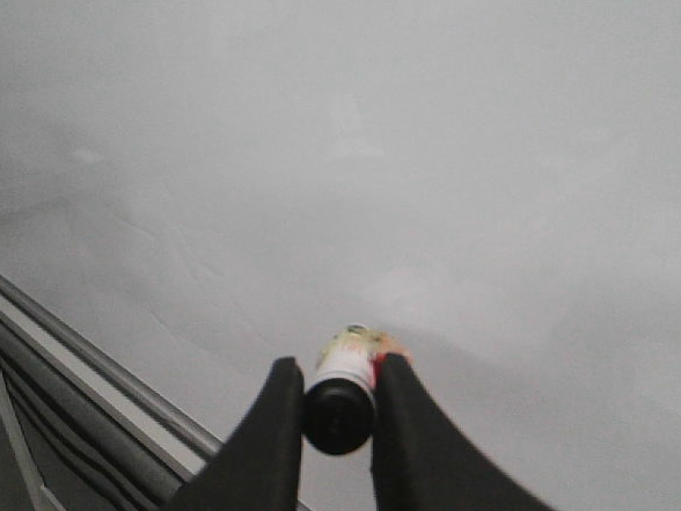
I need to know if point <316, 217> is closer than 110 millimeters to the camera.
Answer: no
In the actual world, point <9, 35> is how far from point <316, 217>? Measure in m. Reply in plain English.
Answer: In the real scene, point <9, 35> and point <316, 217> are separated by 0.287 meters, point to point.
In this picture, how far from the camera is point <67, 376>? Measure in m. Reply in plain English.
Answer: From the viewpoint of this photo, point <67, 376> is 0.570 meters away.
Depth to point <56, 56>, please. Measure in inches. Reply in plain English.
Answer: From where the picture was taken, point <56, 56> is about 14.0 inches away.
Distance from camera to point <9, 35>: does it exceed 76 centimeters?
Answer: no
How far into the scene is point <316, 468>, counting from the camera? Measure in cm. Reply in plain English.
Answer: Seen from the camera, point <316, 468> lies at a depth of 33.2 centimeters.
